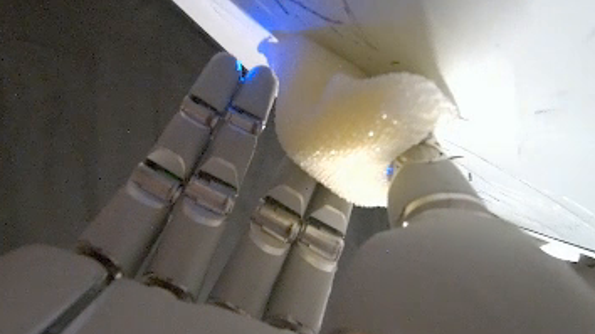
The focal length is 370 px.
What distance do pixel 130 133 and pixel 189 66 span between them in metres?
0.126

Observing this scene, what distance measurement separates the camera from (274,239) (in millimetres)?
112

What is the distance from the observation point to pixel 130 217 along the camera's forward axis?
0.091 meters

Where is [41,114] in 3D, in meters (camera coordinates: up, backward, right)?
(0.063, -0.456, -0.332)

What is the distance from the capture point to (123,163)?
53.9 cm

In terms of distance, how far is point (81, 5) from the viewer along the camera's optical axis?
450 mm

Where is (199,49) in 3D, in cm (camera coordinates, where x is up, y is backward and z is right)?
(15.7, -55.4, -14.7)

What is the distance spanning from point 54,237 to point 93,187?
0.300ft

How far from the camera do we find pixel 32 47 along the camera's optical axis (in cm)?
43.1

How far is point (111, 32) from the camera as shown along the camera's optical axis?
0.479 m

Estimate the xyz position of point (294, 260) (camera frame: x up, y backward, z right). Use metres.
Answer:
(-0.027, -0.113, -0.001)

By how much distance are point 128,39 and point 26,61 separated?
0.412 feet

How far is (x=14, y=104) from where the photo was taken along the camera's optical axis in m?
0.436

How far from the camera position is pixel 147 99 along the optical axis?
0.532 metres

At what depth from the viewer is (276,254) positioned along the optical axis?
110mm

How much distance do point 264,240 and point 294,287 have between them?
0.016 m
